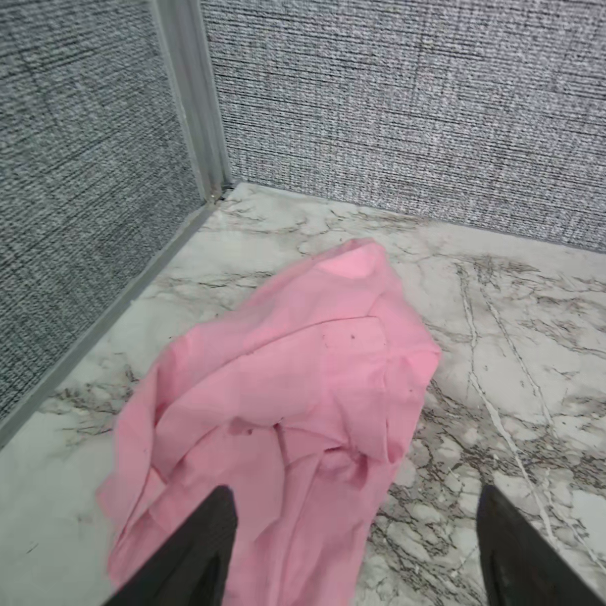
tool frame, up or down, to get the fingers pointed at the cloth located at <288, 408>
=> Down
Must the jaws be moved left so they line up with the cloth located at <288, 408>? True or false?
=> True
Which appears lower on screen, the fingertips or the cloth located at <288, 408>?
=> The fingertips
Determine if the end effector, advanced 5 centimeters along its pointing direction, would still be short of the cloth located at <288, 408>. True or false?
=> True
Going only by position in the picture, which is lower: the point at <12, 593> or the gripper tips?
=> The point at <12, 593>
